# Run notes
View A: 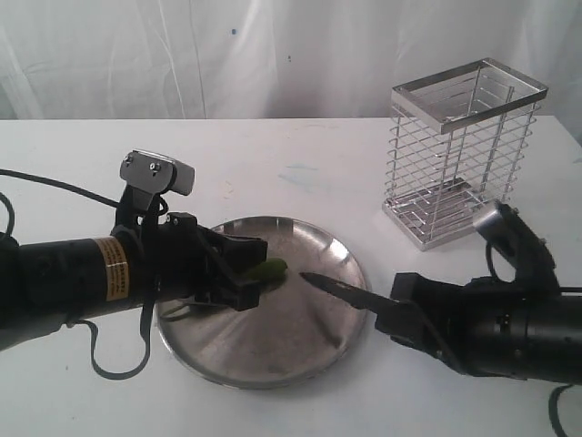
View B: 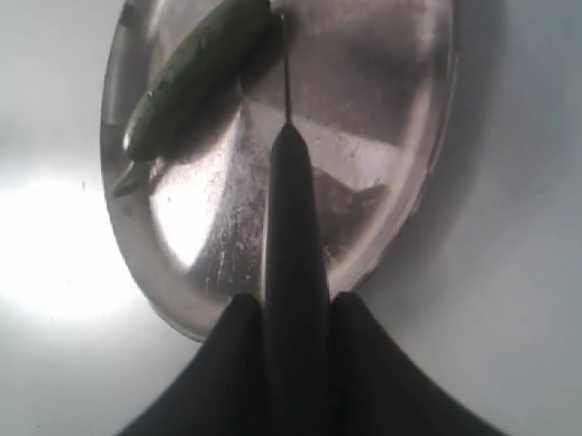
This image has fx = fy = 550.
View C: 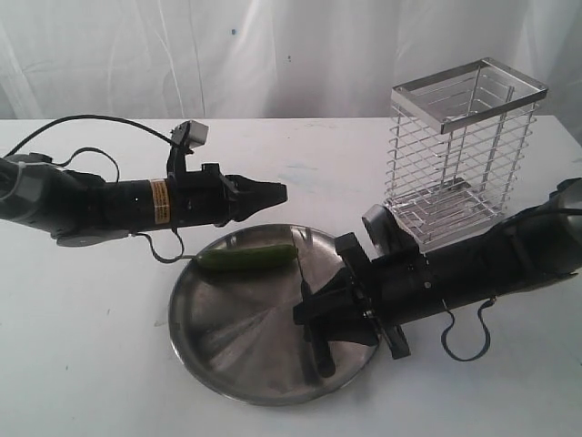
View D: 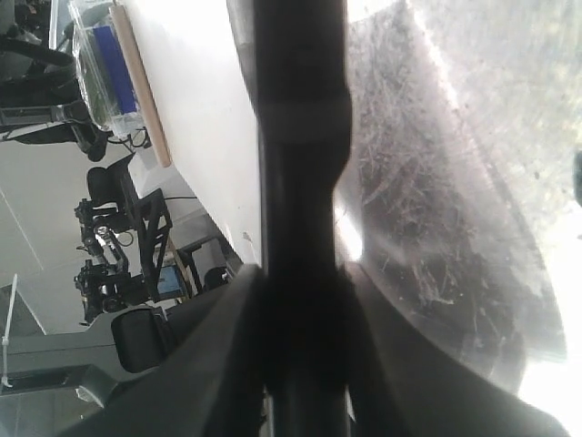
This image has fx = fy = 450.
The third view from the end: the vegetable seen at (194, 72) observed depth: 12 inches.
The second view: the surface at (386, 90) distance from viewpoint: 10 inches.
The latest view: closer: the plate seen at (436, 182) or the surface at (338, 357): The surface at (338, 357).
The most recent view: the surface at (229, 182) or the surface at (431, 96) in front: The surface at (431, 96).
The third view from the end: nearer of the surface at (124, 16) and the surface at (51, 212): The surface at (124, 16).
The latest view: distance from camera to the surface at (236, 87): 14 inches.
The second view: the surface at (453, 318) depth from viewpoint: 9 inches.
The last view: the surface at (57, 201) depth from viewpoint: 150 inches.
